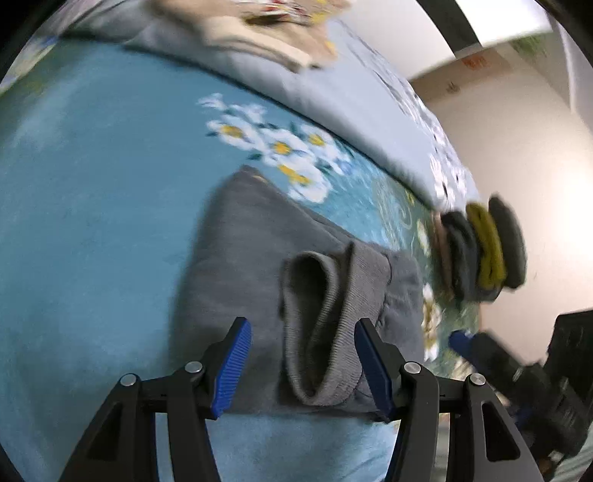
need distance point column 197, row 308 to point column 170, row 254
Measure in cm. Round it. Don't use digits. five centimetres
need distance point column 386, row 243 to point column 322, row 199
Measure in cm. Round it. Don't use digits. fifteen centimetres
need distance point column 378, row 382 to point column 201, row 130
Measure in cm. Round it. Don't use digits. twenty-six centimetres
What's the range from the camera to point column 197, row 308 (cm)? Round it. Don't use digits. sixteen centimetres
